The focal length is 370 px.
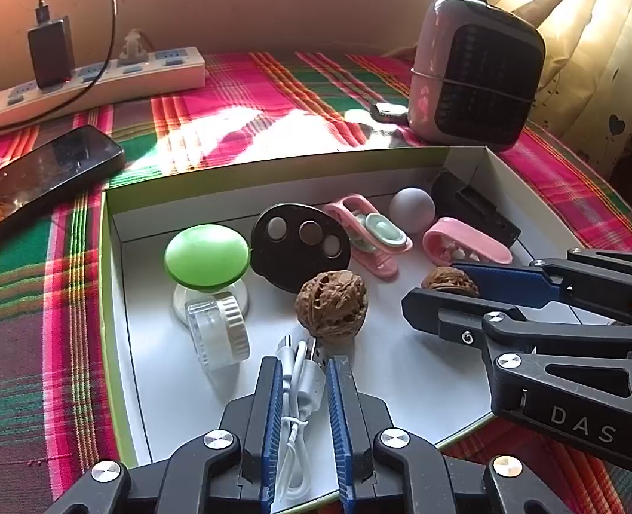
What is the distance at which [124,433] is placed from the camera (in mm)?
86

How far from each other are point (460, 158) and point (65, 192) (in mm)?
256

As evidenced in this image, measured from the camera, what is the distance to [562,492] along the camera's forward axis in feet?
0.370

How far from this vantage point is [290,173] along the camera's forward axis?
18.6 cm

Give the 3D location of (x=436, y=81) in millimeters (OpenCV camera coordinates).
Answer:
(94, -136, 252)

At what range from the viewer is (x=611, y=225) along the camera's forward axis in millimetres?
281

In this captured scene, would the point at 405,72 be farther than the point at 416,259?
Yes

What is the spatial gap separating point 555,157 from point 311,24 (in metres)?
0.365

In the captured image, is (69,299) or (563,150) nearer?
(69,299)

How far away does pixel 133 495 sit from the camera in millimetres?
58

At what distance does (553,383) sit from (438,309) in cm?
6.9

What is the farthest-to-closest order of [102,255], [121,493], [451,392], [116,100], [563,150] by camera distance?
[563,150] → [116,100] → [451,392] → [102,255] → [121,493]

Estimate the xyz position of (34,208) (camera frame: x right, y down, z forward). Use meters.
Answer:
(-0.168, -0.032, 0.172)

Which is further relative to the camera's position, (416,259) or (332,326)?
(416,259)

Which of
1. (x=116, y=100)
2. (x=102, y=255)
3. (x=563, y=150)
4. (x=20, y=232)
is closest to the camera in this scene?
(x=102, y=255)

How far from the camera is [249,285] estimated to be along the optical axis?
0.166 m

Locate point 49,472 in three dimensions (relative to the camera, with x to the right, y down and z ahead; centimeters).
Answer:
(-9.9, 8.0, 9.3)

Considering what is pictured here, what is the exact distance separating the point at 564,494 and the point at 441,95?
273 millimetres

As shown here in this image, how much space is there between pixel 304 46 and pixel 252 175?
1.283ft

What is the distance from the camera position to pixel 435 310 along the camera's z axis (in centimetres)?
14.5

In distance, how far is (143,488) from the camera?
60 millimetres

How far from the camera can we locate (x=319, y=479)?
112 millimetres

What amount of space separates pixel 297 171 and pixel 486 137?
0.639 ft
